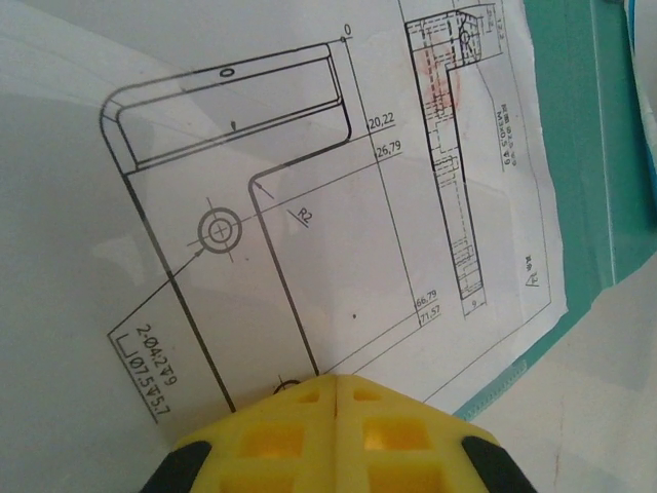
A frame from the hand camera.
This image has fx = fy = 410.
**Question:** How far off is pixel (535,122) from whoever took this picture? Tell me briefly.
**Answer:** 0.121 m, roughly.

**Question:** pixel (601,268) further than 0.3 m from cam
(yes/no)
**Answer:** no

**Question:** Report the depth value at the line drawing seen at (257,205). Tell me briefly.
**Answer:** Roughly 0.077 m from the viewpoint.

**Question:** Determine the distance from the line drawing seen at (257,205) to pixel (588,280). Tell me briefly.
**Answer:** ~0.139 m

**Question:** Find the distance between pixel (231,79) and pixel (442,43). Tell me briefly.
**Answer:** Close to 0.056 m.

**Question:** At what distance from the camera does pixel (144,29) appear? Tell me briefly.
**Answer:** Close to 0.063 m.

